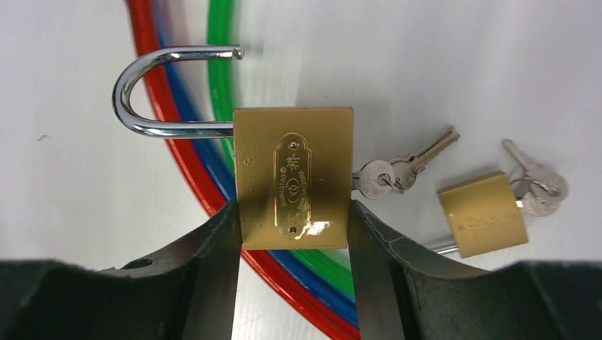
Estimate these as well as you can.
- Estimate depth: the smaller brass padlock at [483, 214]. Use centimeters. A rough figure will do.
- It's 15 cm away.
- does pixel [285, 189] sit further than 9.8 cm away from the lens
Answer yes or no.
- Yes
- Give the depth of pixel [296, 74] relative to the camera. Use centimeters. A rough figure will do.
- The depth is 16 cm.
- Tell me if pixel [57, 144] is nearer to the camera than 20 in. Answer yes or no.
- Yes
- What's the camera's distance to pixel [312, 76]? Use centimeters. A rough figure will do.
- Around 16 cm.
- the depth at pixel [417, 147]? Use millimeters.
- Maybe 157 mm.
